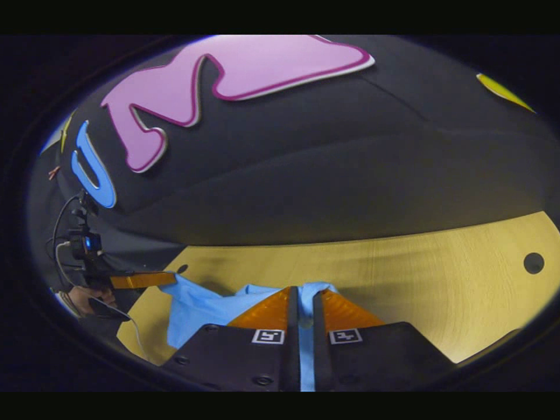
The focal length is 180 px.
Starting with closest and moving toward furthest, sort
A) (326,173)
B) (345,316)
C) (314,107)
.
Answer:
(345,316) < (314,107) < (326,173)

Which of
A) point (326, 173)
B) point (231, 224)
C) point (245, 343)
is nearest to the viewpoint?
point (245, 343)

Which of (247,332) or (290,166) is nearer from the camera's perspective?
(247,332)

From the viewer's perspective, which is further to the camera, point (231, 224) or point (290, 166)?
point (231, 224)

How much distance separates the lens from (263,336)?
6.2 cm

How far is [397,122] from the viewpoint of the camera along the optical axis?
0.13 m

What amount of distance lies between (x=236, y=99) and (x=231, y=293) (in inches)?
15.73

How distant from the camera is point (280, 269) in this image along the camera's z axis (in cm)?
35.4

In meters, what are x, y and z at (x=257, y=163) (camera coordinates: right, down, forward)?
(-0.031, -0.069, 0.223)

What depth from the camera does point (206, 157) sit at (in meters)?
0.23

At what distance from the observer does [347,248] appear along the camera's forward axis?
32.5cm

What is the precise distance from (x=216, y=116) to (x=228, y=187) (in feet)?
0.44

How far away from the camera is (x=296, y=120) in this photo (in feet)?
0.54

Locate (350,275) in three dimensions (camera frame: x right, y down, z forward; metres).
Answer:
(0.121, 0.129, 0.269)

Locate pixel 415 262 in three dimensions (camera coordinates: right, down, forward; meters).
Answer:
(0.225, 0.096, 0.218)

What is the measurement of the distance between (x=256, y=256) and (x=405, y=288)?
1.106ft

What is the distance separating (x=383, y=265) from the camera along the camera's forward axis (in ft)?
0.82

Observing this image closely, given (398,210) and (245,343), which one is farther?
(398,210)

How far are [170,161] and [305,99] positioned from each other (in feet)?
0.78

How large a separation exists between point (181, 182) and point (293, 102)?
0.25m

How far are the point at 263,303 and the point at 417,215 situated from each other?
0.888 feet

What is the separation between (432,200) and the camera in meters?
0.19

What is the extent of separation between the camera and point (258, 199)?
0.28m
